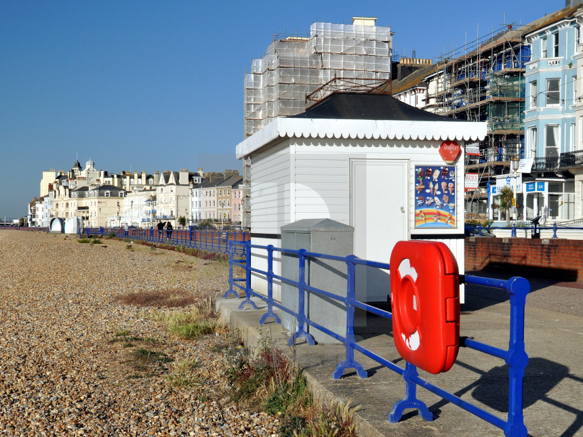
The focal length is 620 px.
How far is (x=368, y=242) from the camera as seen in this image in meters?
9.30

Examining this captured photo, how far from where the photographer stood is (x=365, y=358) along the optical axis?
602 cm

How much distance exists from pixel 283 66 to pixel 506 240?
16.0m

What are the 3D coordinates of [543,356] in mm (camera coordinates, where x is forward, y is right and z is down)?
(6167, 2497, 1372)

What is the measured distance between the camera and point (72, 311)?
476 inches

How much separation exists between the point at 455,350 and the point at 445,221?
6.54 meters

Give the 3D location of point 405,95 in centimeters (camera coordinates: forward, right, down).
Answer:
(6278, 1143, -1242)

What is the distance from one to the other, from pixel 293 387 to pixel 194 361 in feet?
8.31

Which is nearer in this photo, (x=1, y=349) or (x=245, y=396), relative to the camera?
(x=245, y=396)

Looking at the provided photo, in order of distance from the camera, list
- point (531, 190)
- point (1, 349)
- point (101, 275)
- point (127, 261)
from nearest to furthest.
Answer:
point (1, 349) < point (101, 275) < point (127, 261) < point (531, 190)

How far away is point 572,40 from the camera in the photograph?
38372 mm

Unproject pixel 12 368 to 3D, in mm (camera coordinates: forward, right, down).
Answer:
(7270, -3303, 1782)

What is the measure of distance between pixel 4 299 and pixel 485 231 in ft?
71.7

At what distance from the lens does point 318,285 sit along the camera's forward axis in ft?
20.7

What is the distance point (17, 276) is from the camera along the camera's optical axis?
19.9 m

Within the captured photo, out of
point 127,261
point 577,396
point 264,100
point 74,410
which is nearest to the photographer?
point 577,396

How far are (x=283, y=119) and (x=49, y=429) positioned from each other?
5315 mm

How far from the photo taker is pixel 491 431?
383cm

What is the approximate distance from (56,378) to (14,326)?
3.90 meters

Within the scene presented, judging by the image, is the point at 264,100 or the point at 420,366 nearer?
the point at 420,366

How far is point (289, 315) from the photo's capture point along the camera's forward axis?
722 centimetres

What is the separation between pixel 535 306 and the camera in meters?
10.9
